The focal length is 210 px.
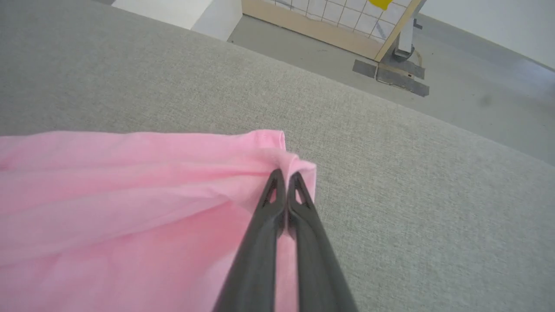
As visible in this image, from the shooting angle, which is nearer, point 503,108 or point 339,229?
point 339,229

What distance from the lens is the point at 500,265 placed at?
0.153m

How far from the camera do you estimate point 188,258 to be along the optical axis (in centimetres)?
12.7

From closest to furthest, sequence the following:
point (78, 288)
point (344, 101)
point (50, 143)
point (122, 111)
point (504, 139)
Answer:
point (78, 288) < point (50, 143) < point (122, 111) < point (344, 101) < point (504, 139)

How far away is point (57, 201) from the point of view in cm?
12.2

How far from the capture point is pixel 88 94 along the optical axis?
0.561ft

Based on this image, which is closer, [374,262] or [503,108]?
[374,262]

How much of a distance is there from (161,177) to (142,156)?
0.085 feet

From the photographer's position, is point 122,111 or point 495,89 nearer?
point 122,111

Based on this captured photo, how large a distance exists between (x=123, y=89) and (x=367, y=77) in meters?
0.672

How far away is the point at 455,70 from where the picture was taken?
2.345 feet

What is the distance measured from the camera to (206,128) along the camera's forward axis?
0.558 feet

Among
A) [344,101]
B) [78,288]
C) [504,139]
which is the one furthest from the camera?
[504,139]

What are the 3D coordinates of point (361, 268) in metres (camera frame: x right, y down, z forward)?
(0.056, 0.076, 0.142)

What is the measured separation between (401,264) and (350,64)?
26.14 inches

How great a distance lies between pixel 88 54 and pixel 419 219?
0.312m

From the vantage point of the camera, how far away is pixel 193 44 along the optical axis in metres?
0.208

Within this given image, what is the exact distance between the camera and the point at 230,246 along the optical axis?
13.1 centimetres

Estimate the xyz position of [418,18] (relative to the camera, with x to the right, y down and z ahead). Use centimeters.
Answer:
(46.3, -45.0, 68.9)

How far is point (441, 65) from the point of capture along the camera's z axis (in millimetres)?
715

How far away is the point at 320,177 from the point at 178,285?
0.375 feet

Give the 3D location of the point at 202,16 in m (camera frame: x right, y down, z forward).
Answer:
(-0.182, -0.337, 0.515)

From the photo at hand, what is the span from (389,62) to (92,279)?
0.827 meters
